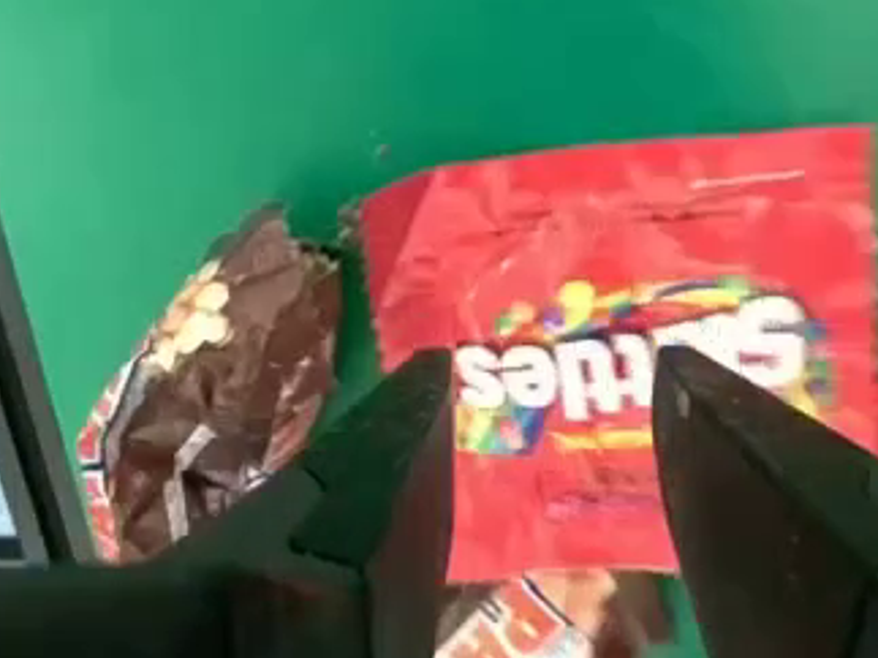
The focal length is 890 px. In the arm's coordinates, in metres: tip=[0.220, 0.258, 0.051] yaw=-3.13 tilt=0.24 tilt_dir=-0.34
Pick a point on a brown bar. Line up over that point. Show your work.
Brown bar: at (194, 392)
Where the gripper would land: (586, 307)
Offset right in the picture: about -0.059 m
Offset up in the picture: about -0.013 m
Picture right, in the arm's axes = (cos(yaw), sin(yaw)) = (cos(-3.13), sin(-3.13)) = (-1.000, -0.012)
Picture up, in the arm's axes = (-sin(yaw), cos(yaw)) = (0.012, -1.000)
Move = offset right * picture right + offset up * picture up = -0.059 * (-1.000, -0.012) + (-0.013) * (0.012, -1.000) = (0.059, 0.014) m
Target = tip + move = (0.220, 0.258) + (0.059, 0.014) = (0.279, 0.272) m
Length of the move = sqrt(0.059^2 + 0.014^2) = 0.061 m
Already lined up (within 0.02 m)? 0.061 >= 0.02, so no
